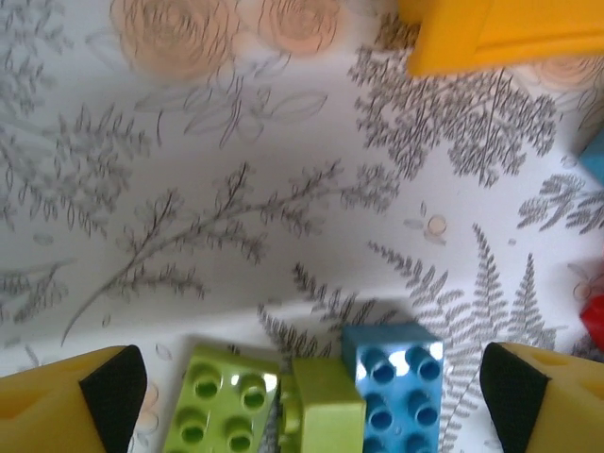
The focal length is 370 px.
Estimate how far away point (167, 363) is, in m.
0.130
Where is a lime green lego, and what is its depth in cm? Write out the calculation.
Location: (229, 389)
Edge pixels: (179, 396), (266, 421)
Size in the image = √((266 − 179)² + (421 − 396)²) = 91 px
Real size ≈ 3.1 cm
Distance from the camera = focal length × real size ÷ size in the image = 370 × 3.1 ÷ 91 = 12.6 cm
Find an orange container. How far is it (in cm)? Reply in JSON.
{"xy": [466, 35], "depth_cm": 9.9}
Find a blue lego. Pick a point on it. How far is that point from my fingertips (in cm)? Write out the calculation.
Where the fingertips would meet: pixel (312, 361), depth ≈ 9.4 cm
Blue lego: pixel (393, 362), depth ≈ 12.3 cm
Ahead = object depth − fingertip depth = 12.3 − 9.4 = 2.9 cm
Right of the fingertips ≈ 2.8 cm
Down from the fingertips ≈ 1.1 cm
Distance = √(ahead² + right² + down²) = √(2.9² + 2.8² + 1.1²) = 4.2 cm
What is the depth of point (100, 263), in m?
0.124
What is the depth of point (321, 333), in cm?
13.8
